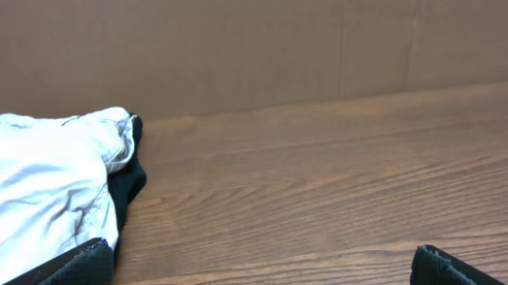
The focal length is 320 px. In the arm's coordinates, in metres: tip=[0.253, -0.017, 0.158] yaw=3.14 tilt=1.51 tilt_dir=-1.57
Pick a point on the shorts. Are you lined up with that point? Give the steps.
Shorts: at (19, 193)
Going straight down, the gripper lands: below the image
Offset right in the image ≈ -0.232 m
Offset up in the image ≈ 0.165 m
Image right, in the arm's axes = (cos(yaw), sin(yaw)) = (cos(3.14), sin(3.14)) = (-1.000, 0.002)
Image up, in the arm's axes = (-sin(yaw), cos(yaw)) = (-0.002, -1.000)
Move = offset right × image right + offset up × image up = -0.232 × (-1.000, 0.002) + 0.165 × (-0.002, -1.000) = (0.232, -0.165) m
Goal = tip + move = (0.253, -0.017) + (0.232, -0.165) = (0.485, -0.182) m
Distance to move = √(0.232² + (-0.165)²) = 0.285 m
Lined up (within 0.02 m)? 0.285 ≥ 0.02, so no
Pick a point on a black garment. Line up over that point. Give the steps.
Black garment: at (127, 179)
Going straight down, the gripper lands: below the image
Offset right in the image ≈ -0.180 m
Offset up in the image ≈ 0.258 m
Image right, in the arm's axes = (cos(yaw), sin(yaw)) = (cos(3.14), sin(3.14)) = (-1.000, 0.002)
Image up, in the arm's axes = (-sin(yaw), cos(yaw)) = (-0.002, -1.000)
Move = offset right × image right + offset up × image up = -0.180 × (-1.000, 0.002) + 0.258 × (-0.002, -1.000) = (0.179, -0.258) m
Goal = tip + move = (0.253, -0.017) + (0.179, -0.258) = (0.432, -0.275) m
Distance to move = √(0.179² + (-0.258)²) = 0.314 m
Lined up to begin with (within 0.02 m)? 0.314 ≥ 0.02, so no
